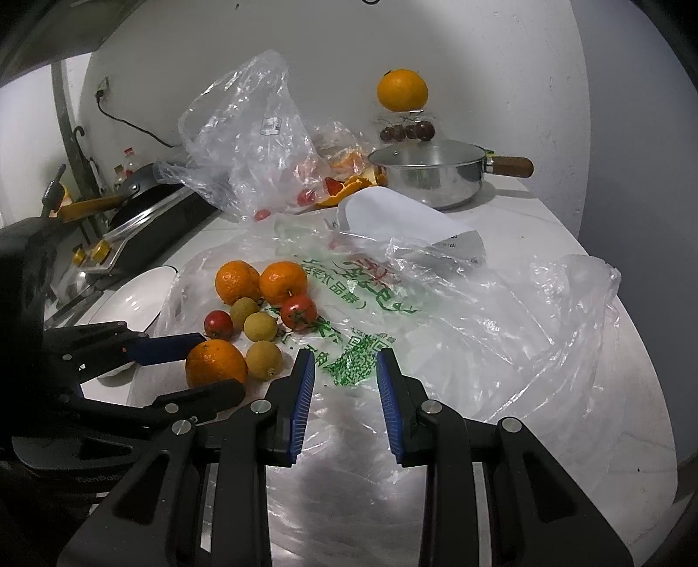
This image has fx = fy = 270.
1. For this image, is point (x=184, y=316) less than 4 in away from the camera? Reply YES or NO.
NO
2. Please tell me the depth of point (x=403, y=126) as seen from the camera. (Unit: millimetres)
Depth: 432 mm.
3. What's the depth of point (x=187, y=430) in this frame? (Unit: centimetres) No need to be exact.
Somewhere near 6 cm.
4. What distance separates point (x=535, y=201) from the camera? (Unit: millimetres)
About 298 mm from the camera.
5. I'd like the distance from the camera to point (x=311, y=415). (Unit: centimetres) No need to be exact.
Estimated at 14 cm.
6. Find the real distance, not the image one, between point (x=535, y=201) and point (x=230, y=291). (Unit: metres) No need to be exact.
Roughly 0.40 m.
